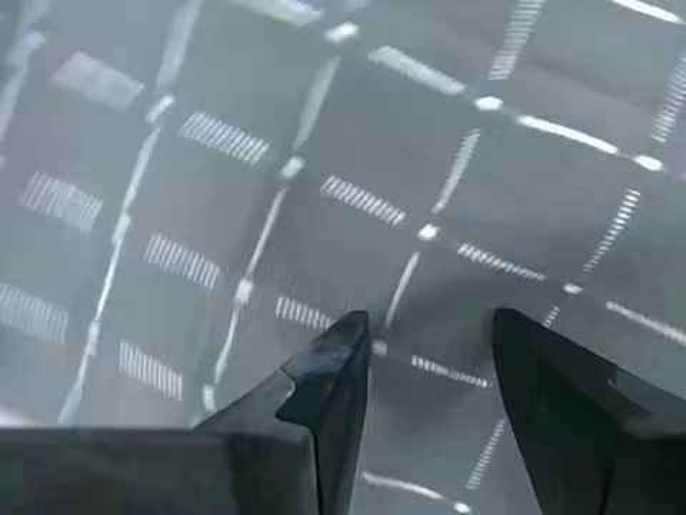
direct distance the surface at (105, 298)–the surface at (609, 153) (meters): 0.13
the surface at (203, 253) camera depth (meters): 0.12
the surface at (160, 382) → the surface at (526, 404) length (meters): 0.09
